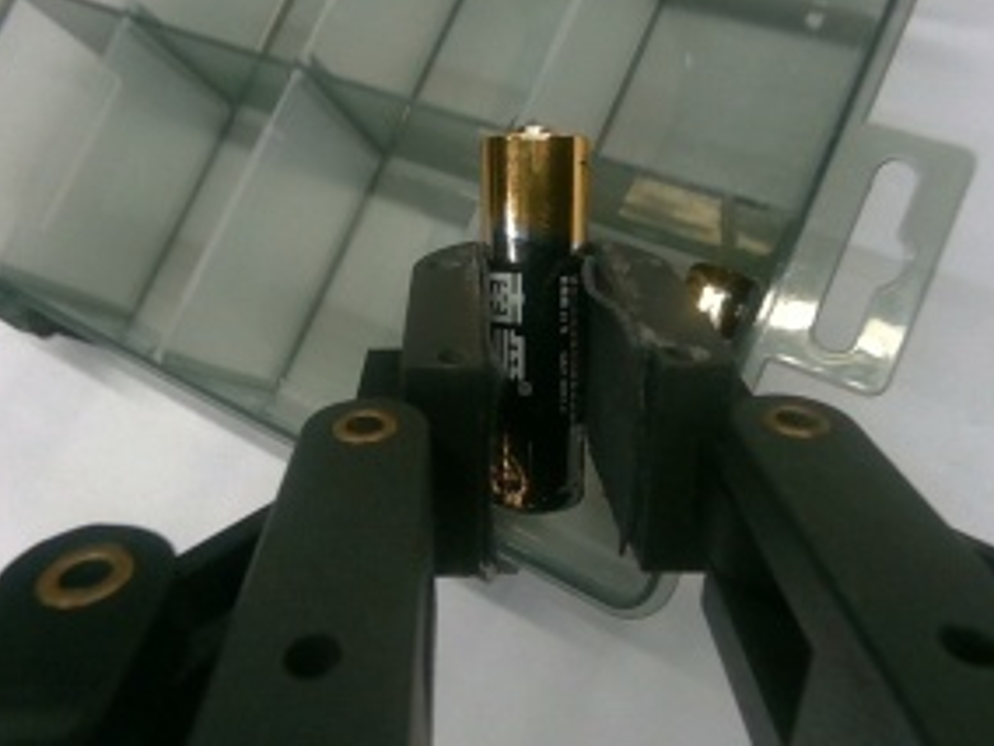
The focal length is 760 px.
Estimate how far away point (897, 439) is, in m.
0.142
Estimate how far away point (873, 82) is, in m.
0.117
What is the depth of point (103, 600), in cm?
5.6
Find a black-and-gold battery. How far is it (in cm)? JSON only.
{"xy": [533, 190], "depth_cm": 8.4}
